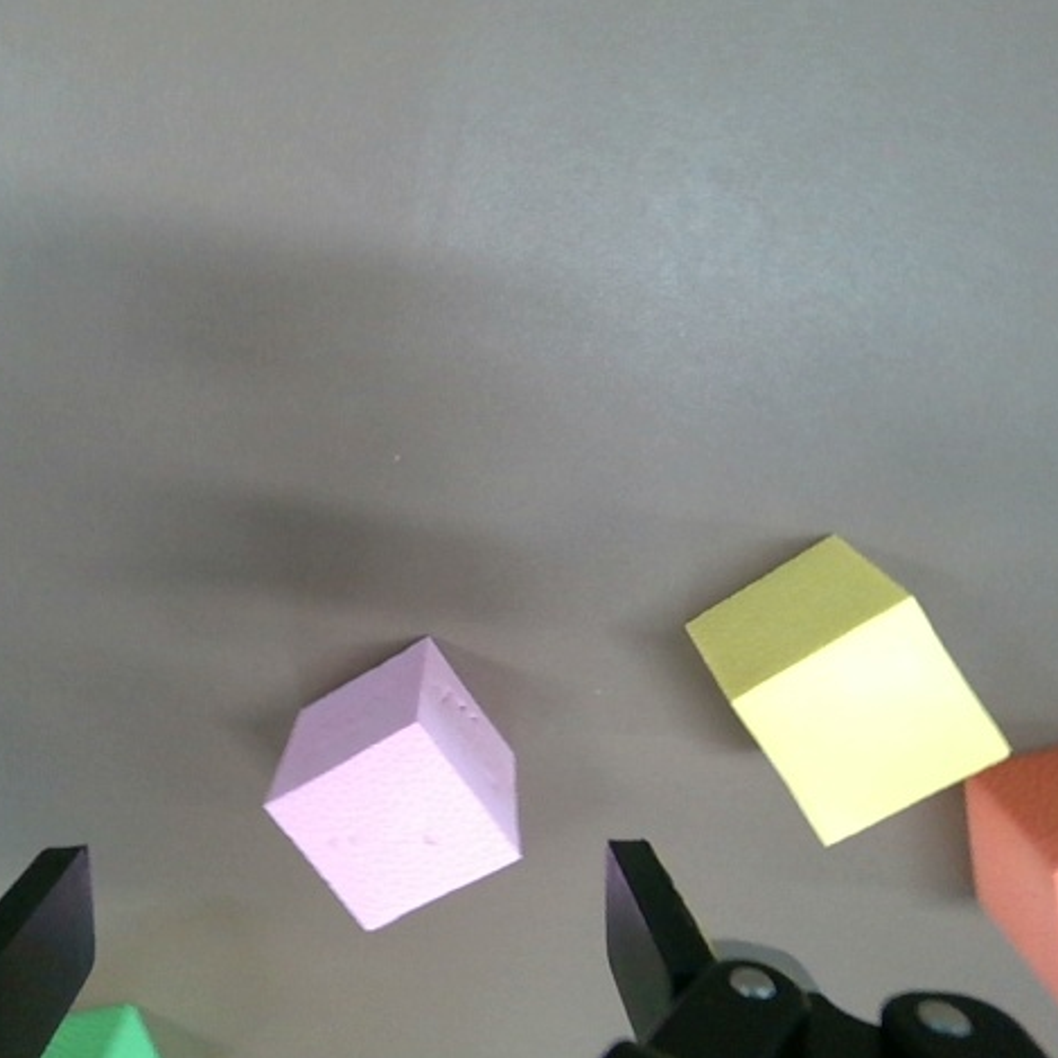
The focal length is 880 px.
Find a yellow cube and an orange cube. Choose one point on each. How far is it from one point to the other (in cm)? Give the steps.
Yellow cube: pixel (851, 686), depth ≈ 25.7 cm
Orange cube: pixel (1056, 865), depth ≈ 27.1 cm
Gap in the image plane ≈ 9.3 cm
Depth gap = 27.1 − 25.7 = 1.4 cm
Distance = √(gap in the image plane² + depth gap²) = √(9.3² + 1.4²) = 9.4 cm
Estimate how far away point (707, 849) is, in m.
0.34
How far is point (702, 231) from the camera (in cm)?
27.3
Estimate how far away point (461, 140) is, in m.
0.27
